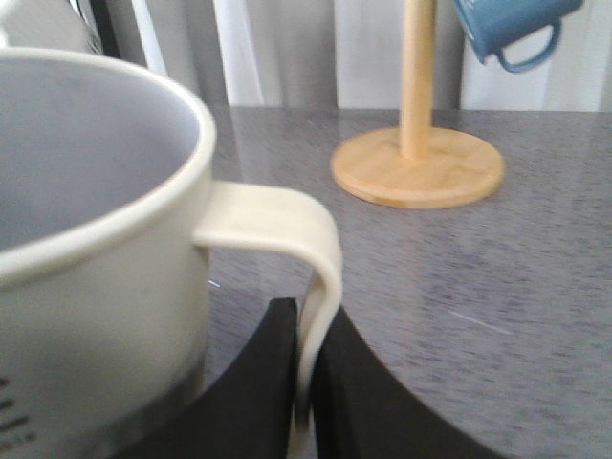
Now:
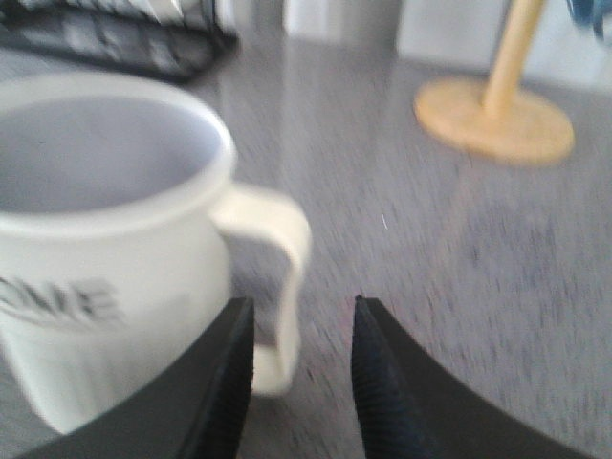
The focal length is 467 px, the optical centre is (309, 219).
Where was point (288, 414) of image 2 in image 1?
out of view
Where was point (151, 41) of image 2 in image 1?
hidden
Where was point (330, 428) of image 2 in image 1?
out of view
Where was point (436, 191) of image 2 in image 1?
hidden
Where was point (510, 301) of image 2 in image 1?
hidden
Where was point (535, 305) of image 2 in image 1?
hidden
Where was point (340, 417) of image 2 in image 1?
out of view
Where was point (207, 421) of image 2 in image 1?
on the gripper
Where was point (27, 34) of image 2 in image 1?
out of view
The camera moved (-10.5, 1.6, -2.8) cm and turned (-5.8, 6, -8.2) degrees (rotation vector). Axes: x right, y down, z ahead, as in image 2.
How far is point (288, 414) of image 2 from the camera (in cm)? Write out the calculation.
Match in image 1: out of view, so can't triangulate
Estimated depth ≈ 17.9 cm
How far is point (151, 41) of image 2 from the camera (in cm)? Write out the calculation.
Match in image 1: hidden, so can't triangulate
Estimated depth ≈ 48.7 cm
